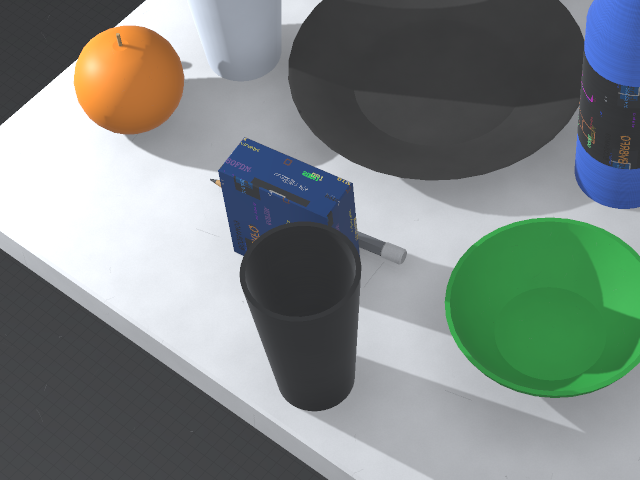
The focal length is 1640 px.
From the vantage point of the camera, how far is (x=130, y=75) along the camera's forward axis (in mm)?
1043

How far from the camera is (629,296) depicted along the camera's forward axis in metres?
0.97

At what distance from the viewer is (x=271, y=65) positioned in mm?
1114

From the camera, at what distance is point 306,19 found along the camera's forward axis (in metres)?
1.11

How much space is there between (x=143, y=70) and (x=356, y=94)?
0.15m

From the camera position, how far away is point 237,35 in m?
1.07

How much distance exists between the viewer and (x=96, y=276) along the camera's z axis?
1.03m

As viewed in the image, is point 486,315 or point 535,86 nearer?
point 486,315

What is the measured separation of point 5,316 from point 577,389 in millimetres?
982

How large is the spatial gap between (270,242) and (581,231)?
20.0cm

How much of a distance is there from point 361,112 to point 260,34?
84mm

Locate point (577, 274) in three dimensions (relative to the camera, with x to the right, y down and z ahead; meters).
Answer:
(0.155, 0.021, 0.988)

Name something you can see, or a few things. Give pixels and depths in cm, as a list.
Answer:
- cup (301, 287): 93.9 cm
- bowl (547, 307): 98.3 cm

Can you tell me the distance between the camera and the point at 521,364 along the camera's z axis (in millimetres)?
961

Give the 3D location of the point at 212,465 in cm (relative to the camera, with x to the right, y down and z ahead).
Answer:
(-10.8, 22.6, 164.1)

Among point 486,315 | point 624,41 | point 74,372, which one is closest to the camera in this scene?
point 624,41

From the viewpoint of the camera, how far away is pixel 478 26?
3.684 feet

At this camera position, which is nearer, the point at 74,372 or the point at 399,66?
the point at 399,66
